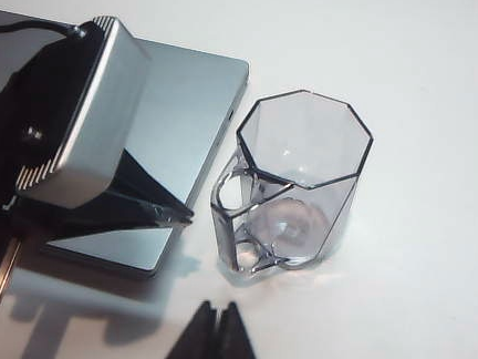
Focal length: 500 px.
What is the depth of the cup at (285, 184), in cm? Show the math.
Actual size: about 12.9 cm
Edge pixels: (257, 272), (316, 94)
Apparent size = sqrt((316 - 257)^2 + (272 - 94)^2) = 188 px
Depth = focal length * actual size / apparent size = 500 * 12.9 / 188 = 34.3 cm
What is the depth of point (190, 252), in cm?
35.3
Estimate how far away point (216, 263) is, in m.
0.348
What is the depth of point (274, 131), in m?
0.338
